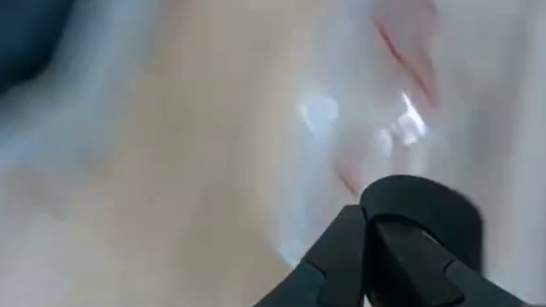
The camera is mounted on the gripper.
camera depth of the spot at (41, 256) (cm): 25.4
the spot at (320, 53) depth (cm): 26.4
range the spot at (541, 131) to the spot at (283, 76) (cm): 16.0
distance camera to the spot at (82, 233) (cm): 25.4
range to the spot at (422, 162) (cm): 24.3
